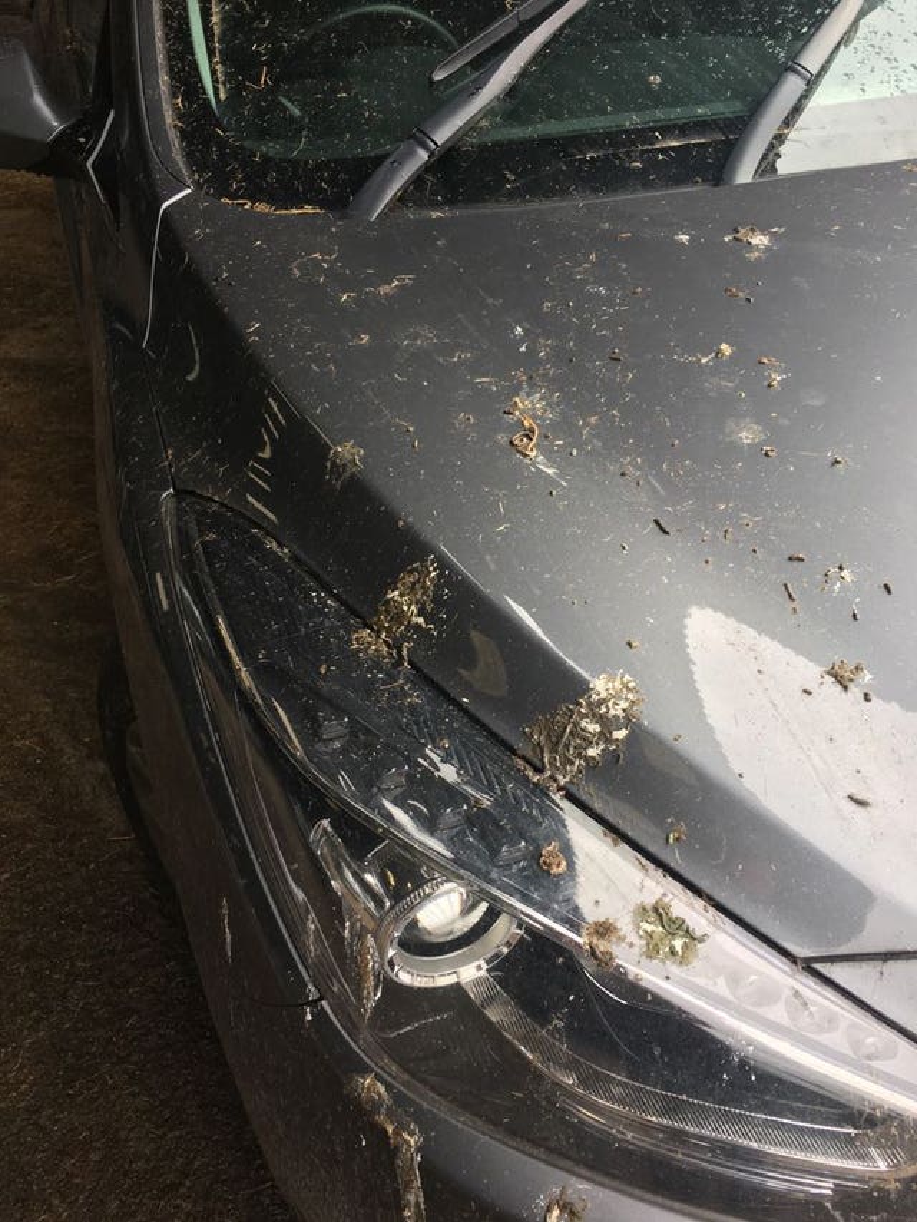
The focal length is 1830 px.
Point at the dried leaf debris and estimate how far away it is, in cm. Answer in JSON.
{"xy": [585, 729], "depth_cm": 98.3}
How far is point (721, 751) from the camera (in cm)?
96.9
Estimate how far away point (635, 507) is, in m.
1.050
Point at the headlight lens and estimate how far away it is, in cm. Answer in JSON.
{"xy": [443, 936], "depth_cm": 95.9}
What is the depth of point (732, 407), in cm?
109.3
